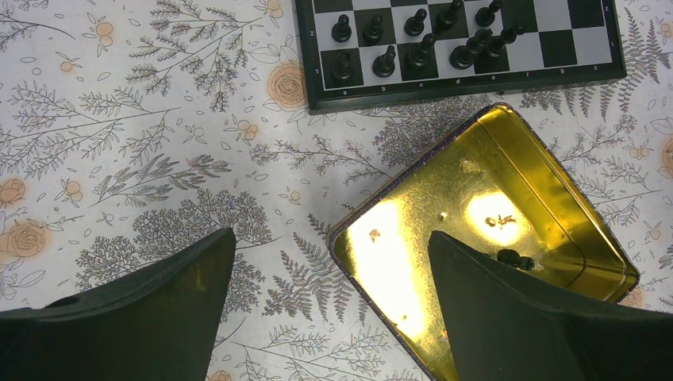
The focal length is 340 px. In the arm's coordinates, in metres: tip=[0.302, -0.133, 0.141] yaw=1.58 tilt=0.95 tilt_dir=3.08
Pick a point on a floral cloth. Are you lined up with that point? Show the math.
Floral cloth: at (167, 146)
Where the gripper would land if it went straight down: (319, 229)
Error right in the picture ≈ -0.124 m
Error up in the picture ≈ 0.067 m
Picture right, in the arm's axes = (cos(yaw), sin(yaw)) = (cos(1.58), sin(1.58)) = (-0.009, 1.000)
Picture up, in the arm's axes = (-sin(yaw), cos(yaw)) = (-1.000, -0.009)
Move = error right × picture right + error up × picture up = -0.124 × (-0.009, 1.000) + 0.067 × (-1.000, -0.009) = (-0.066, -0.125) m
Target = tip + move = (0.302, -0.133) + (-0.066, -0.125) = (0.236, -0.258) m
Length of the move = √((-0.066)² + (-0.125)²) = 0.141 m
Lined up (within 0.02 m)? 0.141 ≥ 0.02, so no
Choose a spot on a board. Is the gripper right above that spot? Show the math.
Board: at (567, 51)
Where the gripper would land if it went straight down: (319, 229)
Error right in the picture ≈ 0.212 m
Error up in the picture ≈ 0.154 m
Picture right, in the arm's axes = (cos(yaw), sin(yaw)) = (cos(1.58), sin(1.58)) = (-0.009, 1.000)
Picture up, in the arm's axes = (-sin(yaw), cos(yaw)) = (-1.000, -0.009)
Move = error right × picture right + error up × picture up = 0.212 × (-0.009, 1.000) + 0.154 × (-1.000, -0.009) = (-0.156, 0.211) m
Target = tip + move = (0.302, -0.133) + (-0.156, 0.211) = (0.146, 0.078) m
Length of the move = √((-0.156)² + 0.211²) = 0.262 m
Lined up (within 0.02 m)? 0.262 ≥ 0.02, so no
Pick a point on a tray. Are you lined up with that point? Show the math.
Tray: at (486, 190)
Where the gripper would land if it went straight down: (319, 229)
Error right in the picture ≈ 0.143 m
Error up in the picture ≈ 0.034 m
Picture right, in the arm's axes = (cos(yaw), sin(yaw)) = (cos(1.58), sin(1.58)) = (-0.009, 1.000)
Picture up, in the arm's axes = (-sin(yaw), cos(yaw)) = (-1.000, -0.009)
Move = error right × picture right + error up × picture up = 0.143 × (-0.009, 1.000) + 0.034 × (-1.000, -0.009) = (-0.035, 0.143) m
Target = tip + move = (0.302, -0.133) + (-0.035, 0.143) = (0.267, 0.010) m
Length of the move = √((-0.035)² + 0.143²) = 0.147 m
Lined up (within 0.02 m)? 0.147 ≥ 0.02, so no
